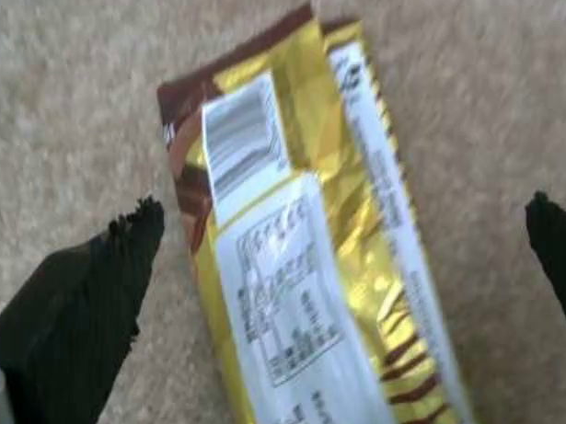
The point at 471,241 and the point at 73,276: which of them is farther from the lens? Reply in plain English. Between the point at 471,241 and the point at 73,276, the object deeper in the scene is the point at 471,241.
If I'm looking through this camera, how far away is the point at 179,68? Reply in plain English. The depth of the point at 179,68 is 16.8cm.
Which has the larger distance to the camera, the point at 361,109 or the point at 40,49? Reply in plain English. In this photo, of the point at 361,109 and the point at 40,49, the more distant one is the point at 40,49.
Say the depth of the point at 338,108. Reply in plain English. Relative to the camera, the point at 338,108 sits at a depth of 13.3cm.
